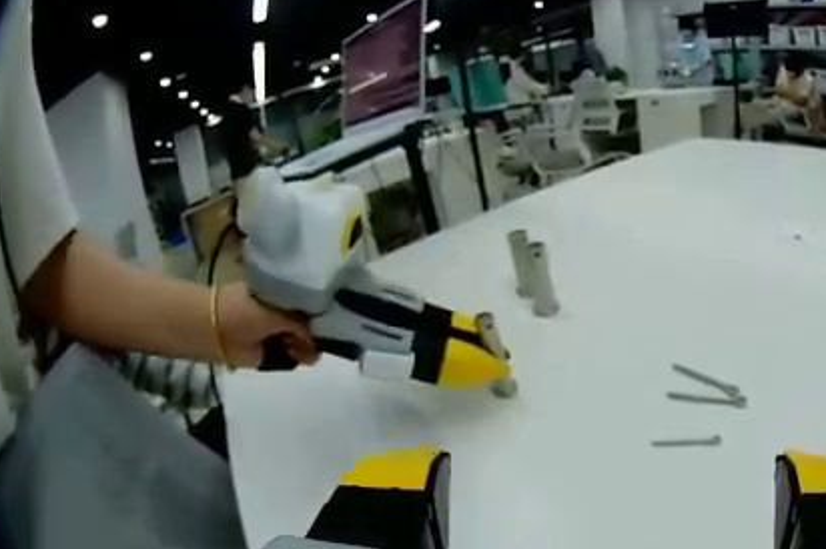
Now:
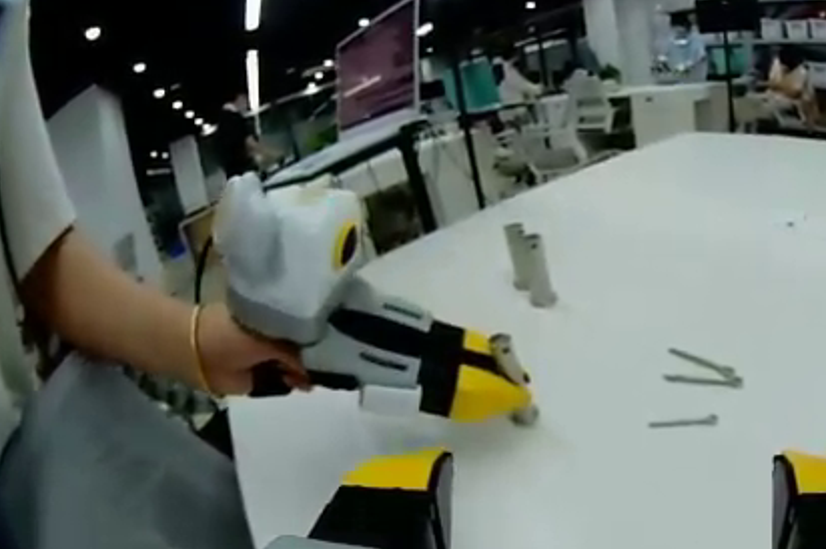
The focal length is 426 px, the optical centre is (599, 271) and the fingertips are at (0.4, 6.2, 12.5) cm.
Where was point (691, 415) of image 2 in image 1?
[695, 435]
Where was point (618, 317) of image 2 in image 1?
[621, 328]
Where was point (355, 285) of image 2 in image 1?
[357, 272]
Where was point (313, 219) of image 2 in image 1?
[328, 206]
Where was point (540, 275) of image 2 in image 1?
[543, 284]
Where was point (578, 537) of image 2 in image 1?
out of view
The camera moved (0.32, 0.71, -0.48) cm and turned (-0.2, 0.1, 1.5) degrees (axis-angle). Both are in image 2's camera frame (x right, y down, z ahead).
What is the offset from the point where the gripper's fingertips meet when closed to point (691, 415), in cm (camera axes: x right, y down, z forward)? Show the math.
In image 1: (695, 435)
Lens distortion: too large to triangulate
Depth by eye ≈ 24.4 cm
Right of the camera ≈ 5.6 cm
Down from the camera ≈ 8.7 cm
Offset = (right, down, depth) - fingertips = (5.6, 8.7, 24.4) - (0.4, 6.2, 12.5) = (5.2, 2.5, 11.9) cm
If I closed now, would that point be between the fingertips? no
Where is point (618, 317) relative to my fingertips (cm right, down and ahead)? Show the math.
In image 1: (621, 328)
Lens distortion: small
Without the rotation = (621, 328) rotated by (0.2, -0.1, -1.5) degrees = (622, 326)
Parallax in y = 326 - 317 = 9 px, too small to triangulate
Depth by eye ≈ 35.6 cm
Right of the camera = (x - centre x) × depth / focal length = (618 - 599) × 35.6 / 426 = 1.6 cm
Down from the camera = (y - centre y) × depth / focal length = (317 - 271) × 35.6 / 426 = 3.8 cm
Offset = (right, down, depth) - fingertips = (1.6, 3.8, 35.6) - (0.4, 6.2, 12.5) = (1.2, -2.4, 23.1) cm
If I closed now, would that point be between the fingertips? no
